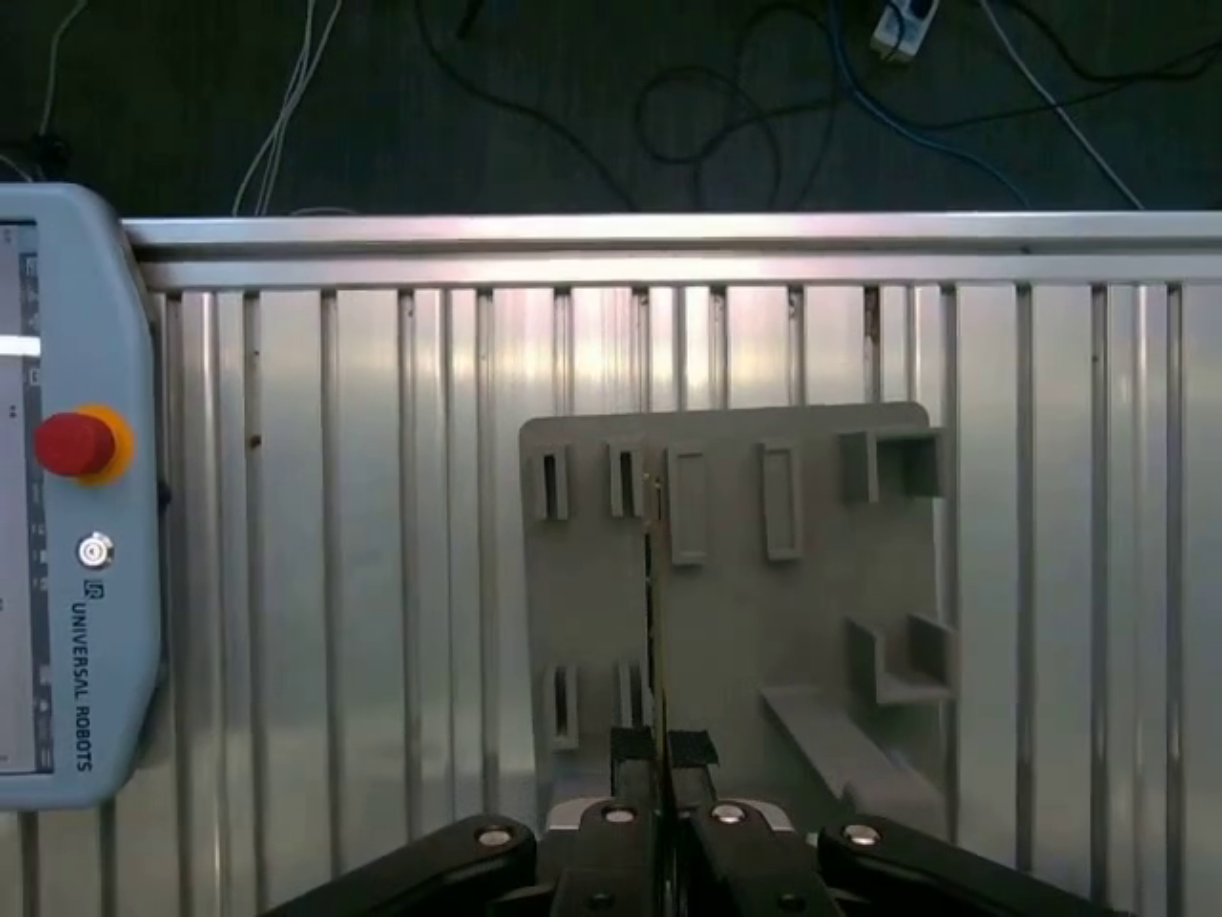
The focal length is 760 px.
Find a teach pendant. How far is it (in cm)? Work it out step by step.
Pixel: (67, 499)
Edges: (81, 188), (81, 807)
Size in the image = 807 - 188 = 619 px
True size: about 29.1 cm
Distance = focal length * true size / size in the image = 760 * 29.1 / 619 = 35.7 cm
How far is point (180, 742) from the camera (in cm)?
38.6
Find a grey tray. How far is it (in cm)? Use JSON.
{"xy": [802, 610], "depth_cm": 38.0}
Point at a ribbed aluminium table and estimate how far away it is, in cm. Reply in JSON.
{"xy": [344, 572], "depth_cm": 38.6}
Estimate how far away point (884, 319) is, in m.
0.387
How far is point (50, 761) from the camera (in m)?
0.354
